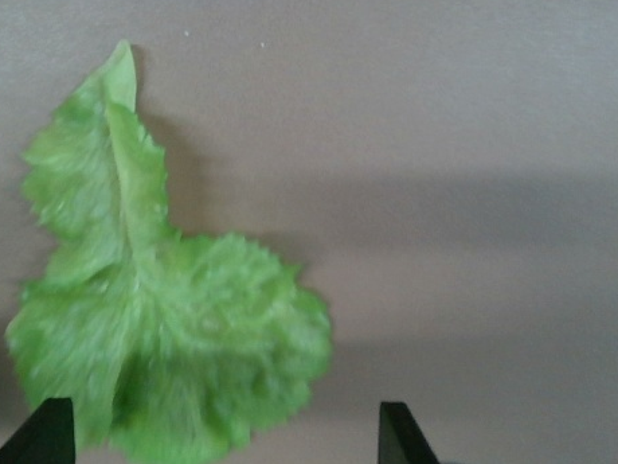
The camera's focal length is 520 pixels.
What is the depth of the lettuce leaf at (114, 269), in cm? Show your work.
Physical span ≈ 14.8 cm
Edge pixels: (26, 153), (245, 442)
Span in pixels = √((245 - 26)² + (442 - 153)²) = 363 px
Depth = focal length × physical span / span in pixels = 520 × 14.8 / 363 = 21.2 cm
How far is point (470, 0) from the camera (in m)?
0.192
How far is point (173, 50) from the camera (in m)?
0.193
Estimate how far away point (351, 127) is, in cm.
20.1
